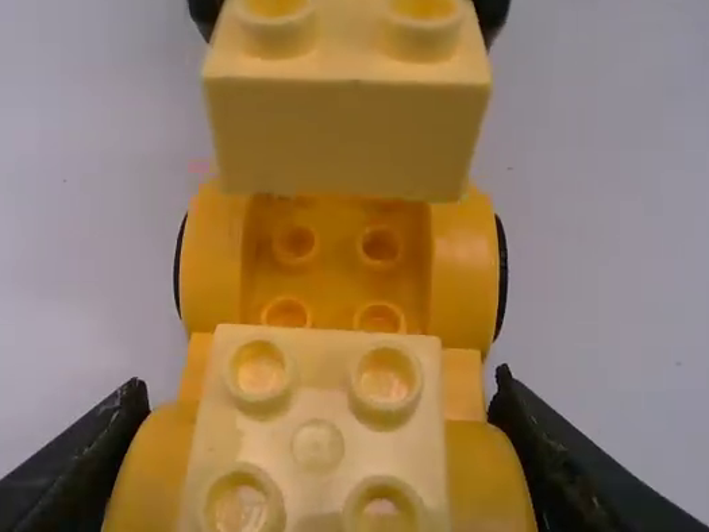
Q: Printing this photo line by line beginning at the top, would the paler block at pixel <318, 432> start printing later than the yellow block at pixel <347, 70>?
A: yes
Q: Would a line sliding down from the top of the photo reach the yellow block at pixel <347, 70> before the paler block at pixel <318, 432>?
A: yes
